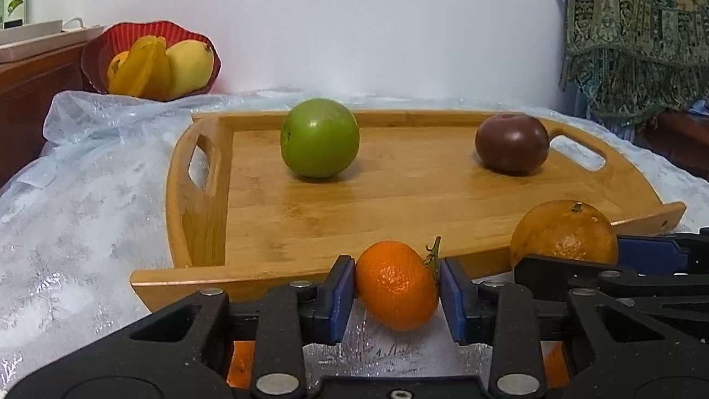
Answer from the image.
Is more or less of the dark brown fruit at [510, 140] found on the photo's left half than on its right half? less
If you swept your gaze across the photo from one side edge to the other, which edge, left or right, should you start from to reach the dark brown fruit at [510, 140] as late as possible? left
